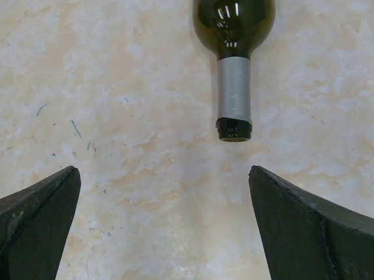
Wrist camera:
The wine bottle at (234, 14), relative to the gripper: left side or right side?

right

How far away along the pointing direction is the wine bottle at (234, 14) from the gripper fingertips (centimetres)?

14.5 cm

